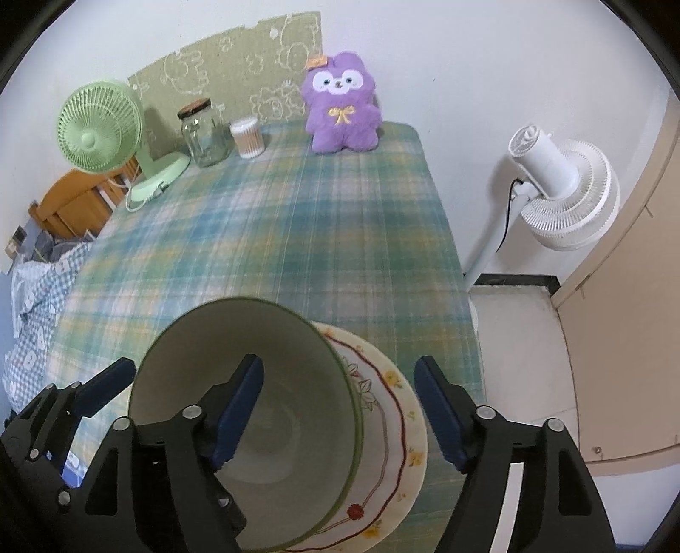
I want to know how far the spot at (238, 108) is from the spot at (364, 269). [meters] Around 0.508 m.
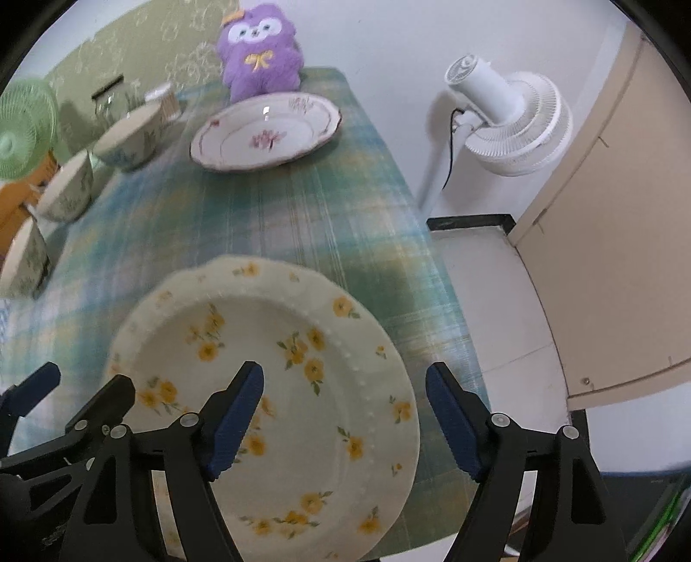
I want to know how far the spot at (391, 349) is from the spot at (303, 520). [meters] Around 0.112 m.
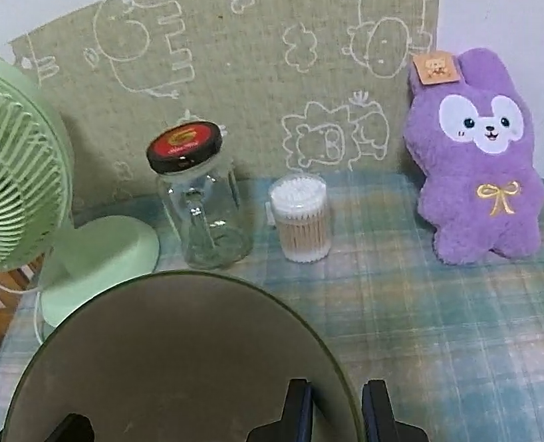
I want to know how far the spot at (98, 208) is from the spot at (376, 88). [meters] Around 0.404 m.
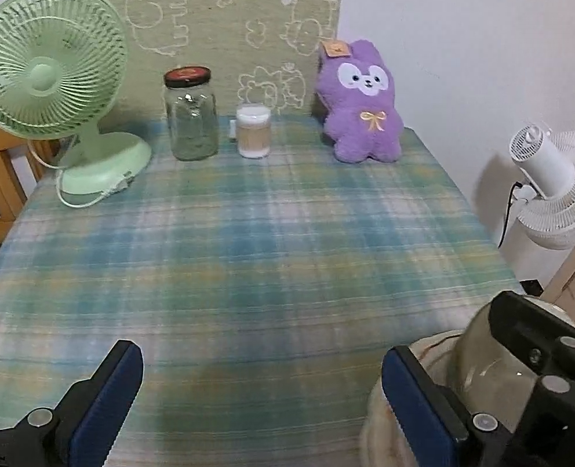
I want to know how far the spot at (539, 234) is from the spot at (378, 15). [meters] Around 0.559 m.
